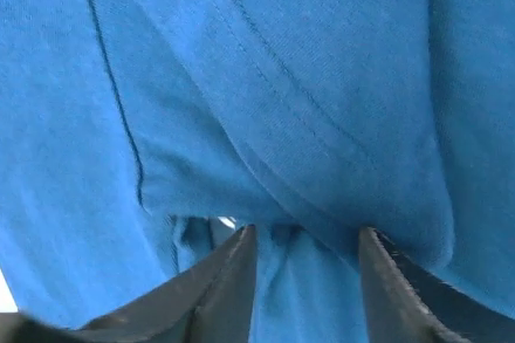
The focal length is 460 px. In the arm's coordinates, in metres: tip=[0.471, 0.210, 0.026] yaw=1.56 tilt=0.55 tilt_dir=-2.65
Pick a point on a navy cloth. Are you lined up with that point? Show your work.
Navy cloth: at (308, 68)
Where the gripper would land: (307, 237)
Gap right in the picture ≈ 0.001 m
Gap up in the picture ≈ 0.055 m
Picture right, in the arm's axes = (cos(yaw), sin(yaw)) = (cos(1.56), sin(1.56)) = (0.011, 1.000)
Picture up, in the arm's axes = (-sin(yaw), cos(yaw)) = (-1.000, 0.011)
Move = gap right × picture right + gap up × picture up = 0.001 × (0.011, 1.000) + 0.055 × (-1.000, 0.011) = (-0.055, 0.002) m
New position = tip + move = (0.471, 0.210) + (-0.055, 0.002) = (0.416, 0.212) m
Distance to move = √((-0.055)² + 0.002²) = 0.055 m
Lined up (within 0.02 m)? 0.055 ≥ 0.02, so no
